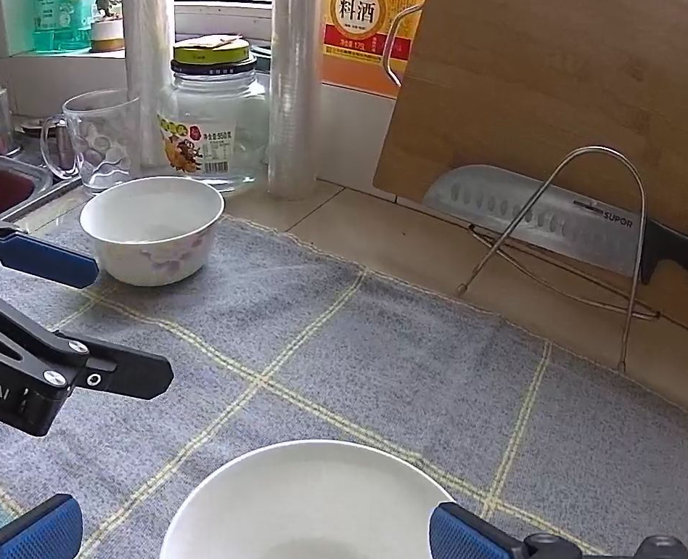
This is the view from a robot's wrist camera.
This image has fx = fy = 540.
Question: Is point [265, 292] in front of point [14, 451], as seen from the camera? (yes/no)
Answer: no

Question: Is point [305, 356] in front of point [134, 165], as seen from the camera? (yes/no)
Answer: yes

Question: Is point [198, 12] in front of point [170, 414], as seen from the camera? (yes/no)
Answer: no

